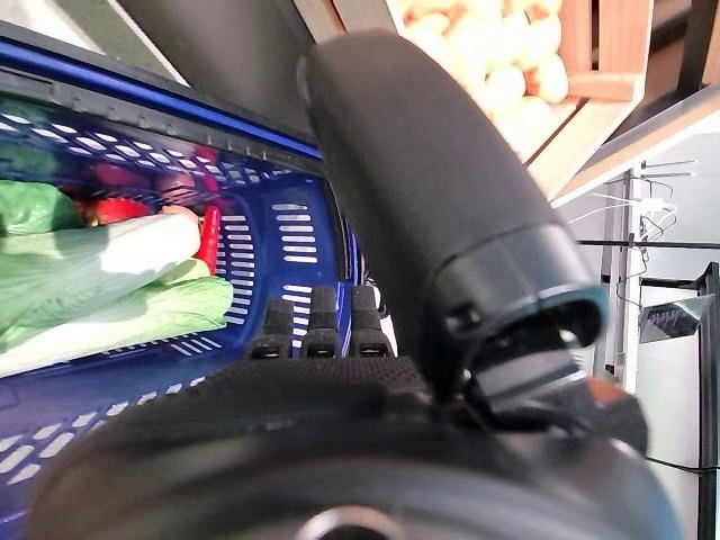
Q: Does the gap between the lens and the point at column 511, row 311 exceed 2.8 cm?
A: yes
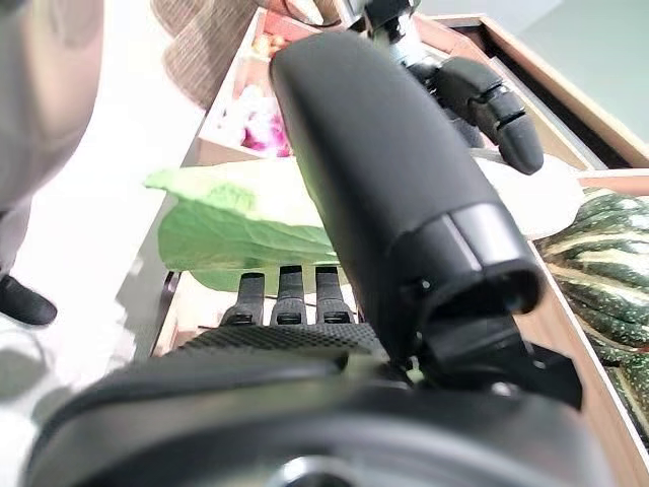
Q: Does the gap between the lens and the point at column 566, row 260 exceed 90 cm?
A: no
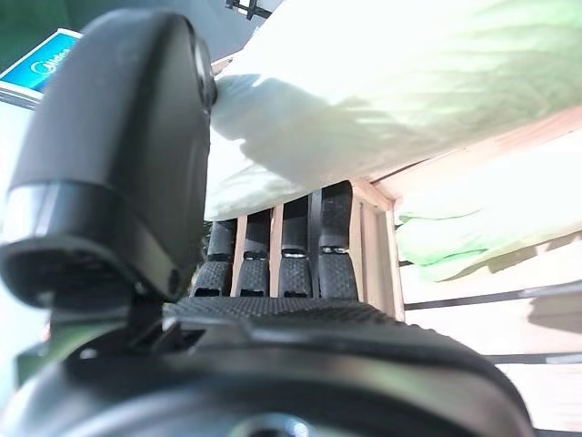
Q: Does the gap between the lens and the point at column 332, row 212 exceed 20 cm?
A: no
